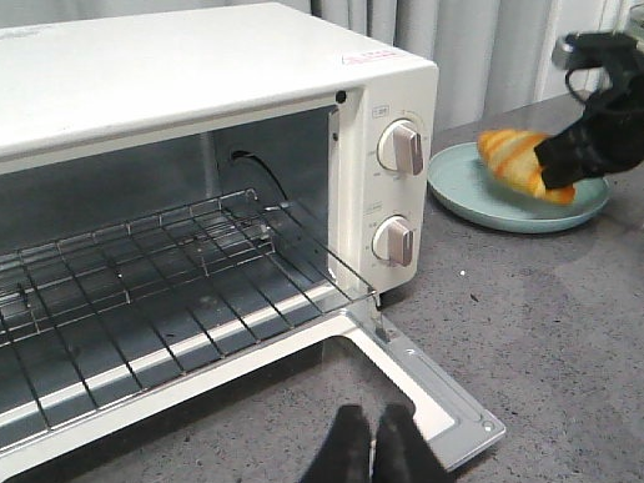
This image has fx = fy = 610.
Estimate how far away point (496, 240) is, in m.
0.60
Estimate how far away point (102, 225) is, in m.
0.49
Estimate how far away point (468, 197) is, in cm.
65.8
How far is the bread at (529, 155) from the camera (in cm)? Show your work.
Real size ~ 6.0 cm
Edges: (519, 191), (536, 132)
Apparent size = sqrt((536 - 519)**2 + (191 - 132)**2) = 61 px
Distance from the camera = focal length * real size / apparent size = 610 * 6.0 / 61 = 60.0 cm
